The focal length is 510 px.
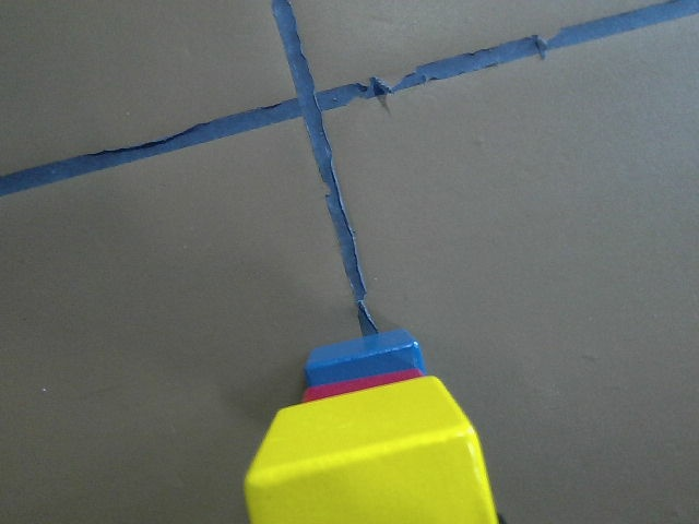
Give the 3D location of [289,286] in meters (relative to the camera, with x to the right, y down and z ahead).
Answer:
(-0.031, 0.011, 0.261)

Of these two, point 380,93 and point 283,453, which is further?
point 380,93

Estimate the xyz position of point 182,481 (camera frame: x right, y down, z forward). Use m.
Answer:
(-0.085, 0.110, 0.257)

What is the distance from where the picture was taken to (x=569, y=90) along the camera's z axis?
0.875 feet

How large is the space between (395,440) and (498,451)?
6.11 inches

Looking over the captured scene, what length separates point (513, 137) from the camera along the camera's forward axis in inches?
10.45

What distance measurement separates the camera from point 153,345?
0.258m

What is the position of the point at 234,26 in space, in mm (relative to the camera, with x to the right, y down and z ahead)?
(-60, -123, 262)

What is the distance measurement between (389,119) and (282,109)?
0.055 metres

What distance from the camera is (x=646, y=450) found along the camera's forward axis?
0.263 meters

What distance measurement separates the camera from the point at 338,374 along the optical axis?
8.28 inches

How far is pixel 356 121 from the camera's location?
263 millimetres

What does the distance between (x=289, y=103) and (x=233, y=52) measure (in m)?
0.039

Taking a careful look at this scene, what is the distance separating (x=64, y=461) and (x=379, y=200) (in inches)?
8.17

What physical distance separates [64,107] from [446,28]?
201 millimetres

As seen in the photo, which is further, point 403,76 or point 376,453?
point 403,76

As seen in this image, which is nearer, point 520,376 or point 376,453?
point 376,453

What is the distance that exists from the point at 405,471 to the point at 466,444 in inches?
0.66

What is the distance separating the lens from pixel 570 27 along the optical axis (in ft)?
0.877

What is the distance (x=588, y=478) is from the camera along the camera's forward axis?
0.861ft

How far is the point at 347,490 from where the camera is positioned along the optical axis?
0.416 feet
